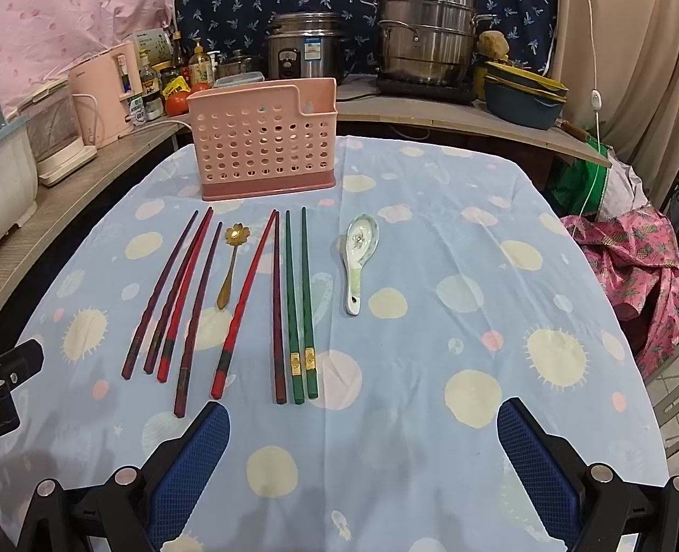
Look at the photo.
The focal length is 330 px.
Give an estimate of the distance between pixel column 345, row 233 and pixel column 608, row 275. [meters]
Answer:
0.773 m.
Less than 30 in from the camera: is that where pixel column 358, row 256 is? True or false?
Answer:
True.
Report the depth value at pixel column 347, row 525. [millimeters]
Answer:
152 mm.
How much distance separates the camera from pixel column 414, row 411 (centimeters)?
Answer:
20.9 cm.
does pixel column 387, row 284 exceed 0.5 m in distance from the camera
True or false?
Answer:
False.
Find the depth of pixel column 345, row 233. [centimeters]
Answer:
35.7 cm.
